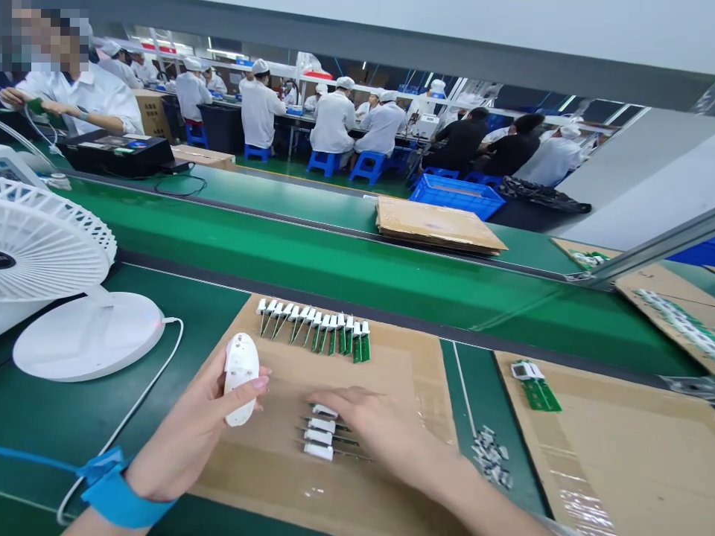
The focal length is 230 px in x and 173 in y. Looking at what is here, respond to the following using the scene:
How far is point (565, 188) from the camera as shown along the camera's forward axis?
230.5cm

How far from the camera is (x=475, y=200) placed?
6.098 ft

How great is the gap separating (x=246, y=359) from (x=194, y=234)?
44.7 cm

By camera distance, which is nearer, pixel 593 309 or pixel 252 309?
pixel 252 309

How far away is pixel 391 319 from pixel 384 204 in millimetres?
552

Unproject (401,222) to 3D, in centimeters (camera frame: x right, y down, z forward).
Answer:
(12.4, -17.7, 72.4)

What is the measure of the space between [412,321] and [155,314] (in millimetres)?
456

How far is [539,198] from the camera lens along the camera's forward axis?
1.823 meters

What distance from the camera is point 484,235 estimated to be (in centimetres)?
79.8

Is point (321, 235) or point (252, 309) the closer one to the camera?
point (252, 309)

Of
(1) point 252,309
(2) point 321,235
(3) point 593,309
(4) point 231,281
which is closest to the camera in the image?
(1) point 252,309

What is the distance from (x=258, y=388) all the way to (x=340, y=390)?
0.105 meters

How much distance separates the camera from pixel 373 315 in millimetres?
456

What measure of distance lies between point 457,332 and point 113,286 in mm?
674

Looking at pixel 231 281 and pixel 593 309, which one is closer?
pixel 231 281

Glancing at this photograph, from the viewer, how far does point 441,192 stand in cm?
181.9

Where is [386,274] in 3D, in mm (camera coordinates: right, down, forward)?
(65, 22, 598)

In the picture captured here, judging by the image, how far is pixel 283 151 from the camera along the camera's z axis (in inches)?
151.34

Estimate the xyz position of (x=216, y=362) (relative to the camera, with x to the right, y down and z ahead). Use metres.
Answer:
(-0.156, 0.140, 0.235)

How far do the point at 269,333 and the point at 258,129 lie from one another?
12.881 feet

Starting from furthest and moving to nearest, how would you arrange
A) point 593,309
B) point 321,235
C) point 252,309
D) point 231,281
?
point 593,309
point 321,235
point 231,281
point 252,309

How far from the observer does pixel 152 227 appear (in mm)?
487

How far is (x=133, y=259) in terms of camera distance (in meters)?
0.393
